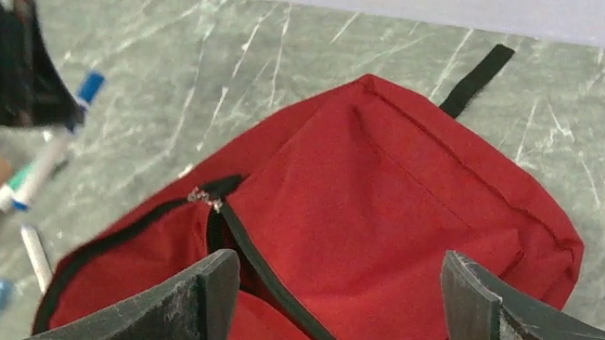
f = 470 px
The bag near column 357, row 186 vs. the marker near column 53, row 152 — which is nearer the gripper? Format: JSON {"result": "bag"}
